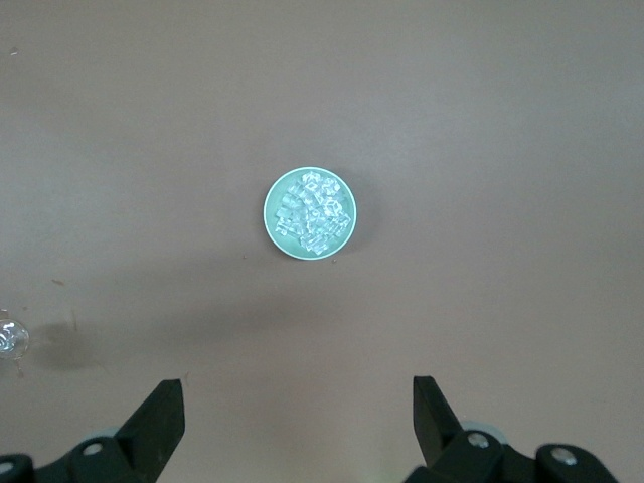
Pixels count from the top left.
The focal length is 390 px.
The bowl at pixel (274, 223) lies at a distance from the spot at pixel (386, 347) of about 27.7 cm.
The direct distance between the spot at pixel (55, 148) and the spot at pixel (580, 419) works out to 97.3 cm.
The camera depth at the spot at pixel (117, 193) is 61.2 cm.
In the real scene, the spot at pixel (198, 135) and the spot at pixel (83, 26) are separated by 23.2 cm, point to point.
The bowl at pixel (274, 223) lies at roughly 58.2 cm from the camera.
The camera's distance to the spot at pixel (83, 26) comes out to 57.9 cm.
The spot at pixel (386, 347) has a depth from the camera of 64.6 cm.
The straight-line distance between the spot at pixel (117, 193) and the spot at pixel (607, 141) is 77.4 cm.
